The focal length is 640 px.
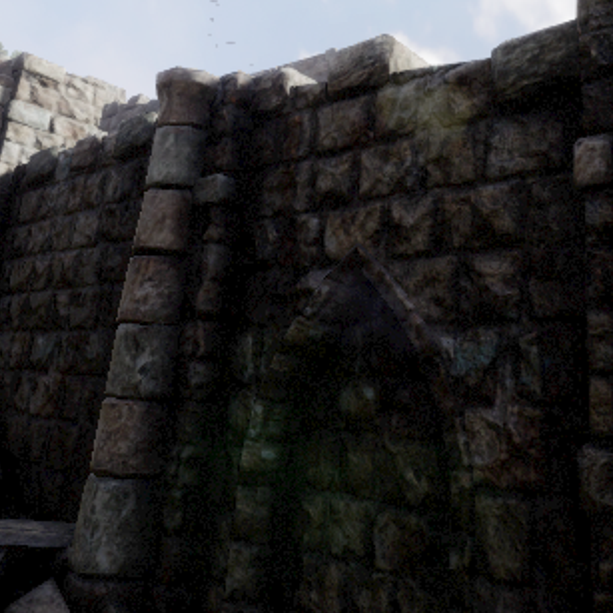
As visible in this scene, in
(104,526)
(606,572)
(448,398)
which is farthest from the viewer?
(104,526)

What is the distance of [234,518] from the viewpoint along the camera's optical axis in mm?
5369

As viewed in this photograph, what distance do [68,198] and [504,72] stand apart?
244 inches

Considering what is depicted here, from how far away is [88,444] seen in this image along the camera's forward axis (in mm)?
7115

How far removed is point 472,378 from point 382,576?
1.57 m

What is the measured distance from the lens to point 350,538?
491cm

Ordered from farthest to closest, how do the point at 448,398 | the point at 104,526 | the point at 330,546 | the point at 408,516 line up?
the point at 104,526
the point at 330,546
the point at 408,516
the point at 448,398

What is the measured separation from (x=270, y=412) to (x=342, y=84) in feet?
8.93

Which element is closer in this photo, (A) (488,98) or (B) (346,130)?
(A) (488,98)

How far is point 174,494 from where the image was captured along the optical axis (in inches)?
220

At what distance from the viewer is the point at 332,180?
16.9 feet

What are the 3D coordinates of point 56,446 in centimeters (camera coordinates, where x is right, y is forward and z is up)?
(-253, 755, -136)

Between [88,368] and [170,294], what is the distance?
1.96 m

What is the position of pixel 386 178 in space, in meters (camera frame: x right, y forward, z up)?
(0.61, 4.75, 0.98)

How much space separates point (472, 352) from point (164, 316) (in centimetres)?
290

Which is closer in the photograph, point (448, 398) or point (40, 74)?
point (448, 398)

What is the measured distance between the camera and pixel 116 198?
7.63 meters

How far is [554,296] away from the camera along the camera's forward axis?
12.1 feet

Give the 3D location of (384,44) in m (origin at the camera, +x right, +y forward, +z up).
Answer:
(0.63, 4.89, 2.13)

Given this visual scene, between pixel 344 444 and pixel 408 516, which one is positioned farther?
pixel 344 444

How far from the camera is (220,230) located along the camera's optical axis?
19.1ft

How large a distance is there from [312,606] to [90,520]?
1897mm

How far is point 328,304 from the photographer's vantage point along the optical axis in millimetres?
5072
